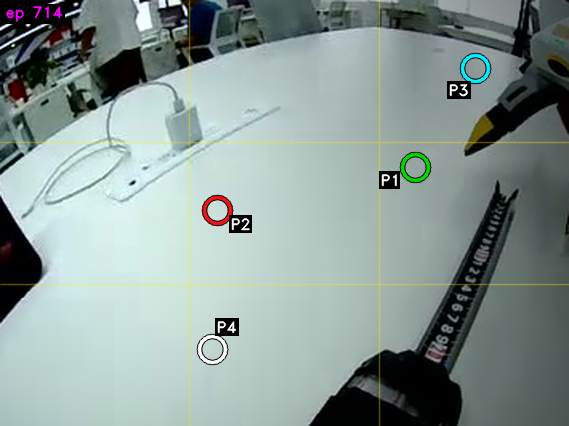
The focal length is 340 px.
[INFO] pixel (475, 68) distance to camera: 0.88 metres.
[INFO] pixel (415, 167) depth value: 0.37 metres.
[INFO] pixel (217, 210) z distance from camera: 0.34 metres.
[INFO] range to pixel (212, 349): 0.21 metres.
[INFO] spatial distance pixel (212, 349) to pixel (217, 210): 0.16 metres.
